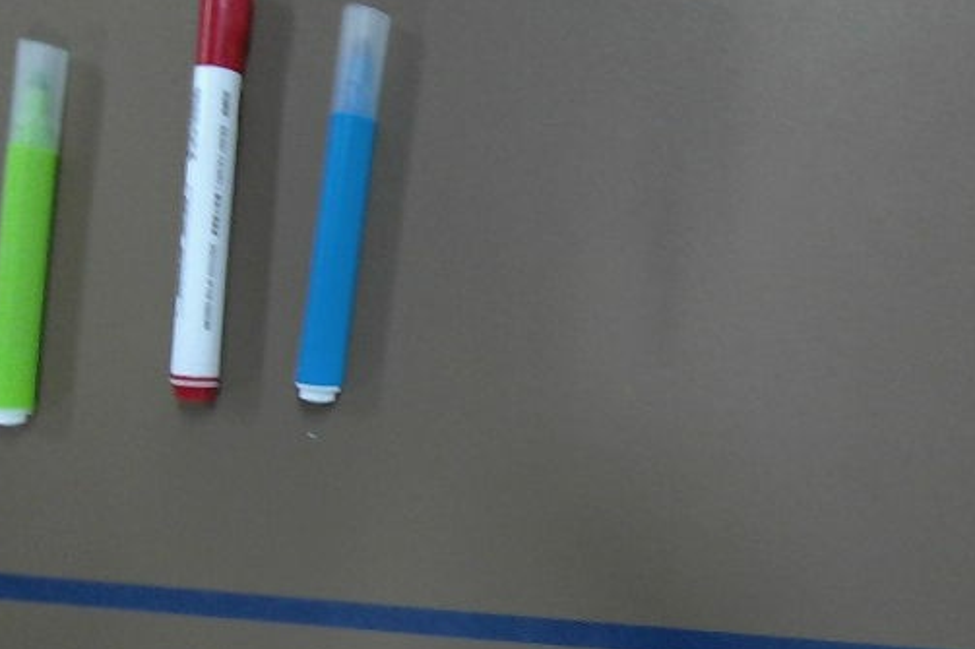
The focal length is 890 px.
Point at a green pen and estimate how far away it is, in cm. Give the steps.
Pixel: (31, 163)
Edge pixels: (6, 425), (42, 43)
Size in the image = √((42 - 6)² + (425 - 43)²) = 384 px
Actual size ≈ 13.6 cm
Distance = focal length · actual size / size in the image = 890 · 13.6 / 384 = 31.5 cm
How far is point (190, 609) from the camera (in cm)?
33.3
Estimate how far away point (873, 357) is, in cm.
31.5
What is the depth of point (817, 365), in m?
0.316
